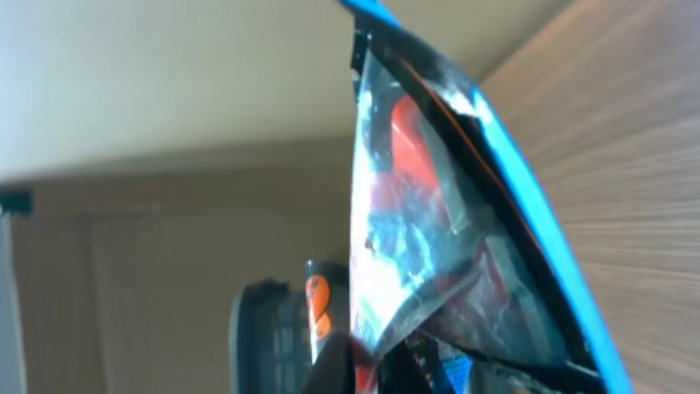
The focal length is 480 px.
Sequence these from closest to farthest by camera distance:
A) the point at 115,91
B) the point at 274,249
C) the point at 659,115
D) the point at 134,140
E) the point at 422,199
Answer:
the point at 422,199 → the point at 659,115 → the point at 115,91 → the point at 134,140 → the point at 274,249

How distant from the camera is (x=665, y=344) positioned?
24.6 cm

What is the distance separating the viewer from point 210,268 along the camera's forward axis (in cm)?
88.9

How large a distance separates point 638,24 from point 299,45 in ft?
0.848

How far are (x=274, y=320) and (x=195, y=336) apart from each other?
0.447 metres

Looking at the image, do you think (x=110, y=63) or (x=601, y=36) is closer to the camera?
(x=601, y=36)

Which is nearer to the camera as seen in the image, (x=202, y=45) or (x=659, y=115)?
(x=659, y=115)

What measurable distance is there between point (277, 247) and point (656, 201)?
0.711m

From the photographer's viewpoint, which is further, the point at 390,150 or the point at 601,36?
the point at 601,36

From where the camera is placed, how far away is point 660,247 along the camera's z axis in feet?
0.791

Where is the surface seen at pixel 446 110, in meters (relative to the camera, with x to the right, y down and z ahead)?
(0.017, -0.015, 0.082)

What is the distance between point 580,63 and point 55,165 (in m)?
0.882

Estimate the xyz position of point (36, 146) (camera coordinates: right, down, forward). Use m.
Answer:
(-0.450, -0.073, 0.703)

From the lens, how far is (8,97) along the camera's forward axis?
1.530ft

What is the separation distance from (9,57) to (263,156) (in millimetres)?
521

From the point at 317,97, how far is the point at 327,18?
0.237 metres

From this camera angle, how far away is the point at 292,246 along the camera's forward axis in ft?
2.899

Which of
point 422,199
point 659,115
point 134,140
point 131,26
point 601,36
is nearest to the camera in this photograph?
point 422,199

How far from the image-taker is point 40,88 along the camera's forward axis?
0.451 meters

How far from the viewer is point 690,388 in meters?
0.230

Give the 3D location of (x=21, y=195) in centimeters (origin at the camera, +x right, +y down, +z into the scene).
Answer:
(-58.4, -0.3, 87.5)

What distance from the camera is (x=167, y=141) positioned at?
77.2 cm

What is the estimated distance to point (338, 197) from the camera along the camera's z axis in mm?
876
